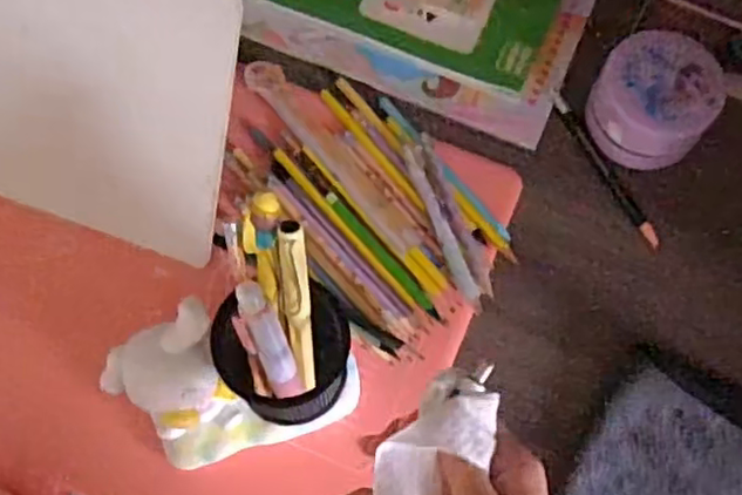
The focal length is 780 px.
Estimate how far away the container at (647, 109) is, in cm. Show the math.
Edges: (586, 100), (726, 100)
Real size across the view: about 9.9 cm
Size in pixels = 726 - 586 = 140 px
Distance from the camera = focal length * real size / size in pixels = 780 * 9.9 / 140 = 55.2 cm
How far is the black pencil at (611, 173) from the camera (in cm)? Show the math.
Edges: (556, 97), (657, 249)
Real size across the view: about 13.2 cm
Size in pixels = sqrt((657 - 556)^2 + (249 - 97)^2) = 182 px
Distance from the camera = focal length * real size / size in pixels = 780 * 13.2 / 182 = 56.6 cm
